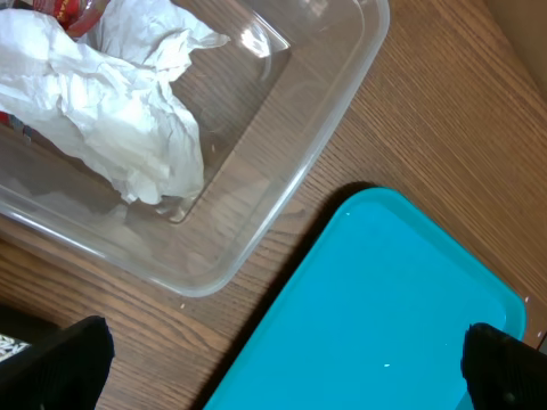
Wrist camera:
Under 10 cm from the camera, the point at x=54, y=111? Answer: No
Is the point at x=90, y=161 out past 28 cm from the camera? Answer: No
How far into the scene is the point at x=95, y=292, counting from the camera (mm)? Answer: Approximately 260 mm
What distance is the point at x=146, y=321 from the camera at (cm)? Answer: Approximately 27.6 cm
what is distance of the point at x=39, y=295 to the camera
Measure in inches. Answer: Approximately 9.8 in
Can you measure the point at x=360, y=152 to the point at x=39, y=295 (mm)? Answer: Approximately 260 mm
